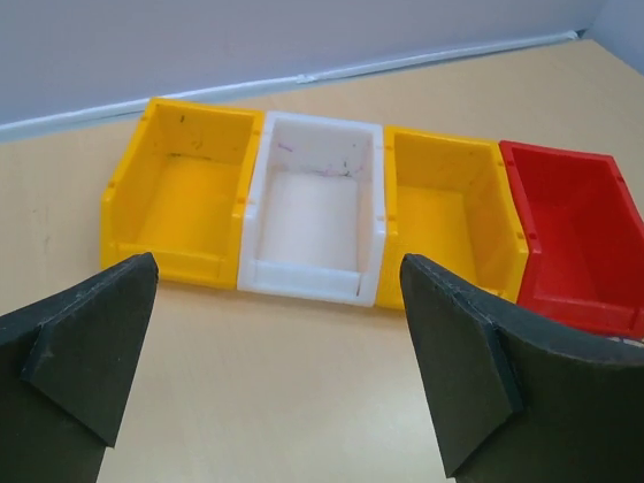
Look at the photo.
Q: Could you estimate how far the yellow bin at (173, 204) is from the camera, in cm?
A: Maybe 47.2 cm.
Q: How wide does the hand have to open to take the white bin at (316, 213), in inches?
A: About 4.7 in across.
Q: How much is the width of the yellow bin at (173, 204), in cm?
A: It measures about 11.8 cm.
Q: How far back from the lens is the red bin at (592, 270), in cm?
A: It's about 45.5 cm away.
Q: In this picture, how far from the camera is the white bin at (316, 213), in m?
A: Around 0.479 m.
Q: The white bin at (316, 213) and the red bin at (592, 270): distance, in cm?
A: approx 28.8 cm
